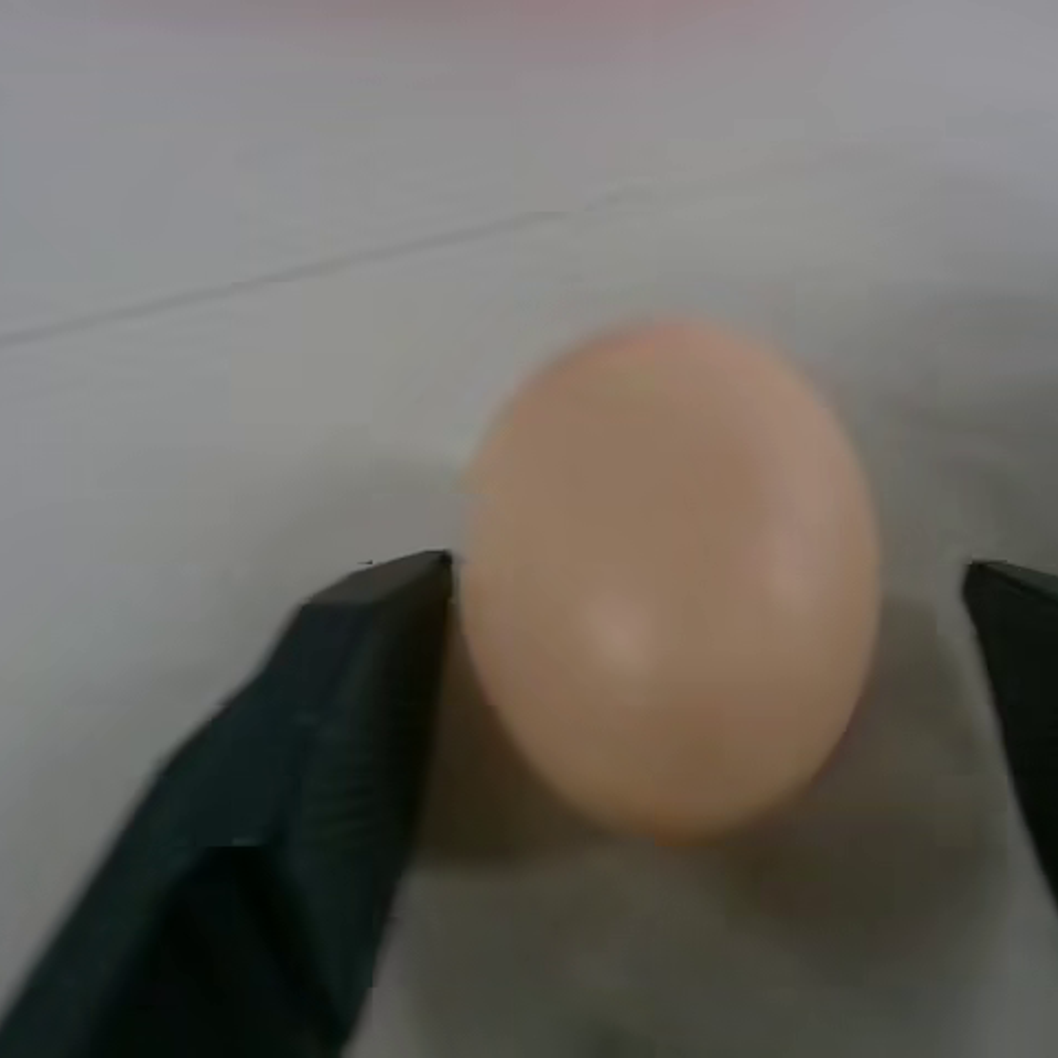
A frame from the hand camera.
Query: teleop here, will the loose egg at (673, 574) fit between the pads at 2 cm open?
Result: no
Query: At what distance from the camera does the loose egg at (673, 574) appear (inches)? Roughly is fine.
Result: 3 in
